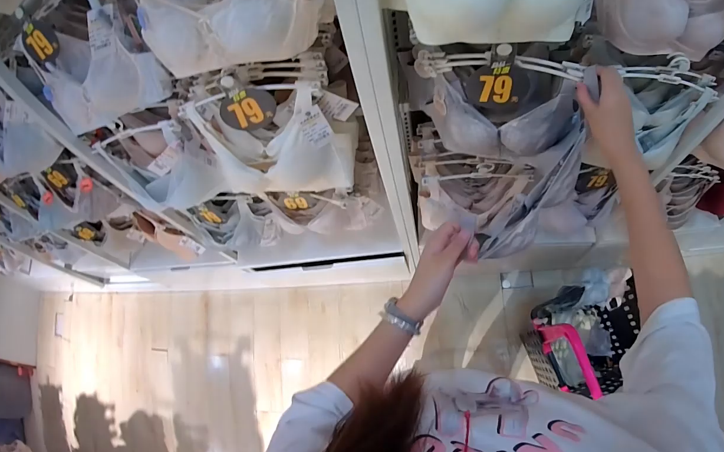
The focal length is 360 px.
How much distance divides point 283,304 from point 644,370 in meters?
1.561

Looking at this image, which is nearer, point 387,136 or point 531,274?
point 387,136

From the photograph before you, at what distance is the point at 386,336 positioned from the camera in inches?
17.95

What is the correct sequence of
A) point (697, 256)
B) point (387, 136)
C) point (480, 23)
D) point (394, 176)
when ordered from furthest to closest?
point (697, 256) > point (394, 176) > point (387, 136) > point (480, 23)

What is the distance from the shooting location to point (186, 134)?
65.9 centimetres

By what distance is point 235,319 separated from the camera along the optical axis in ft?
5.424

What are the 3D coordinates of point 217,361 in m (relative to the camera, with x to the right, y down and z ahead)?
(-0.742, 0.632, 1.596)

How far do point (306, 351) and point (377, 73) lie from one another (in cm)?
132.1

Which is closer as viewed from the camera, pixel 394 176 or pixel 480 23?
pixel 480 23

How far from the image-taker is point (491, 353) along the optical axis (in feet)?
4.550

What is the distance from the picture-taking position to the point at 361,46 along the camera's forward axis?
43.4 centimetres

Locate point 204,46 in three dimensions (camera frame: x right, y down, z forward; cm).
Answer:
(-23.5, -24.8, 43.4)

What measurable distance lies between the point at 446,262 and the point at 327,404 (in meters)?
0.240

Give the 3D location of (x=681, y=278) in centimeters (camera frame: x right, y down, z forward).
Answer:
(36.4, 5.7, 29.5)

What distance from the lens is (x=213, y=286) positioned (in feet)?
5.070

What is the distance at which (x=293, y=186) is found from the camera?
71.8 cm

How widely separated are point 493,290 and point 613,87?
121.9cm

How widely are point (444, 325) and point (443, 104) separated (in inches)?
42.72

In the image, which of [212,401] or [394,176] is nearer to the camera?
[394,176]

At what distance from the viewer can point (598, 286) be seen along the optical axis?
36.59 inches

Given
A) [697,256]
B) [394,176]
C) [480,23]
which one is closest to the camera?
[480,23]

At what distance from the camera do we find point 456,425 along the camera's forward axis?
0.292 meters

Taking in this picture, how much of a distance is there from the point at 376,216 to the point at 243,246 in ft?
1.288
